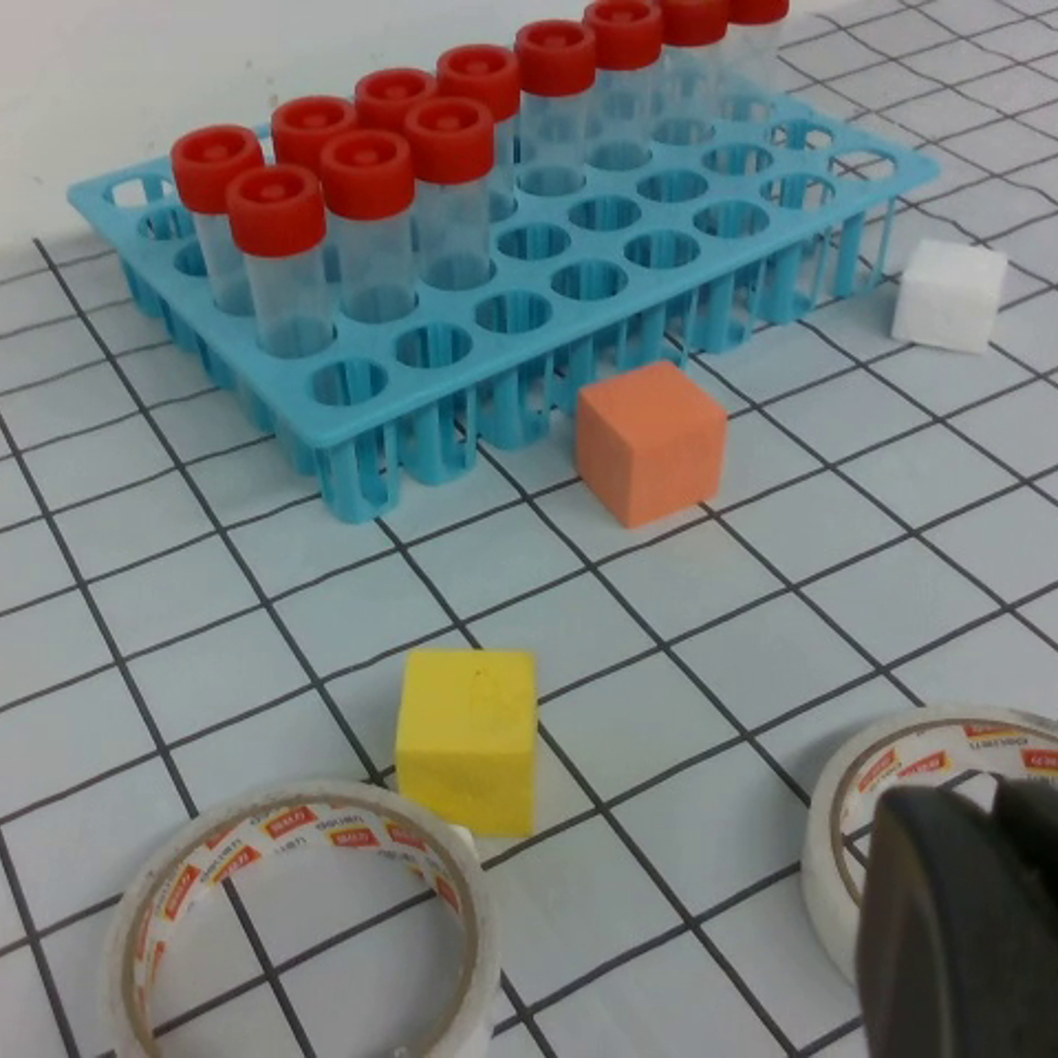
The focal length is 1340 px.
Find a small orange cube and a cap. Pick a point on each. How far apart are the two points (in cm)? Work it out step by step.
Small orange cube: pixel (653, 435), depth: about 41.3 cm
Cap: pixel (212, 155), depth: about 41.8 cm
Offset across the image: about 16.2 cm
Depth offset = 41.8 - 41.3 = 0.5 cm
Total distance = sqrt(offset across the image^2 + depth offset^2) = sqrt(16.2^2 + 0.5^2) = 16.2 cm
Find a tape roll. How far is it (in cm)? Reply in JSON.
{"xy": [309, 816], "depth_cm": 33.8}
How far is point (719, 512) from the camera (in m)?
0.436
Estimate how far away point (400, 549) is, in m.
0.429
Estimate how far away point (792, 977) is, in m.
0.315
